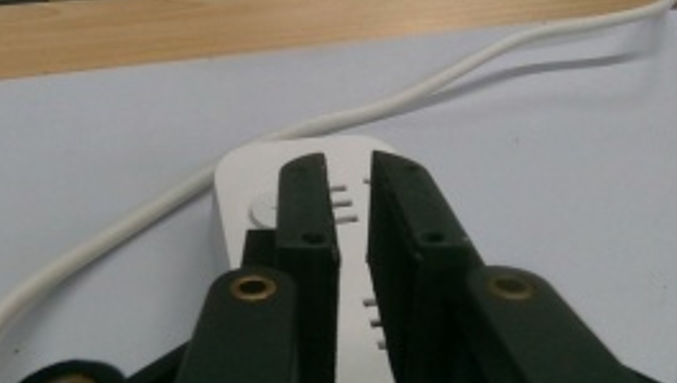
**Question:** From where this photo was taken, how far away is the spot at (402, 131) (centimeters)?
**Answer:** 25.7

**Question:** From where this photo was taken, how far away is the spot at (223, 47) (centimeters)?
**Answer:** 31.0

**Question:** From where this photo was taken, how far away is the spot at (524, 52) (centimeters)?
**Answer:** 31.5

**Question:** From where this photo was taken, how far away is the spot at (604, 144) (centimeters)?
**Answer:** 27.3

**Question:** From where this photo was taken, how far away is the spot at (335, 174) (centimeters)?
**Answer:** 19.0

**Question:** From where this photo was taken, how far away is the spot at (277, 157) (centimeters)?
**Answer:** 19.1

